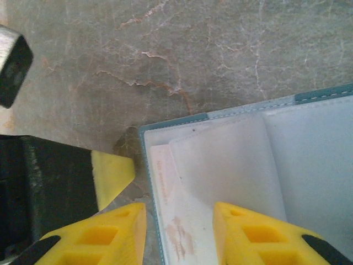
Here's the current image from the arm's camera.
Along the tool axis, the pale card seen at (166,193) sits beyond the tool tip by 37 millimetres.
